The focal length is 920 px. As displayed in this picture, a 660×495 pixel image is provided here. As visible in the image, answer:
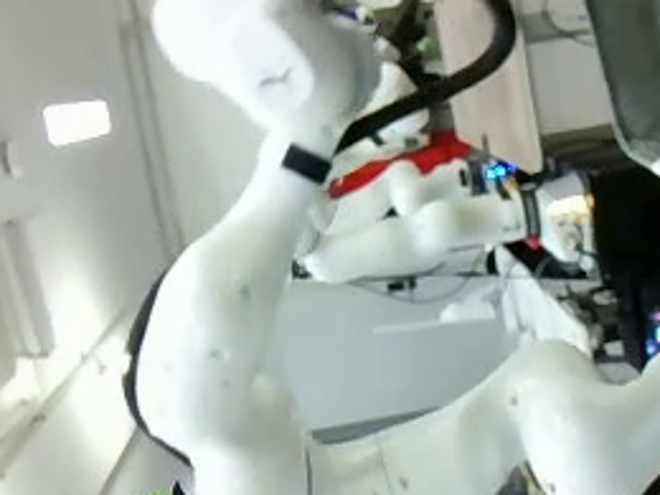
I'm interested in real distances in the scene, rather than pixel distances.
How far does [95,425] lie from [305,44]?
11.282ft

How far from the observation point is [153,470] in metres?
4.61

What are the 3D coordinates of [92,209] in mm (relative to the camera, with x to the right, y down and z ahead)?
(-1185, -193, 4532)

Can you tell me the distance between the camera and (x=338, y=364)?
543.2cm

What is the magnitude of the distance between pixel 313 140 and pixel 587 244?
1268 millimetres

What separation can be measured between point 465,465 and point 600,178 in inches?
44.42

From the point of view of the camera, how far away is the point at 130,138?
5537 millimetres

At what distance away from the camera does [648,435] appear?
0.85 m

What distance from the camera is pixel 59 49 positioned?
441.8 cm

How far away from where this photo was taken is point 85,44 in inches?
191.04

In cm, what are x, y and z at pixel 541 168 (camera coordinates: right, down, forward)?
(42.5, -16.0, 183.1)

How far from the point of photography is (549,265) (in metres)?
2.35

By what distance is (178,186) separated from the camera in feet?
20.14

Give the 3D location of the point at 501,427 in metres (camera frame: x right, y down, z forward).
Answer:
(0.164, 0.173, 0.871)

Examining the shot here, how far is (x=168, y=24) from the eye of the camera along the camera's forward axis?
743mm

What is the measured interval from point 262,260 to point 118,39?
5228mm
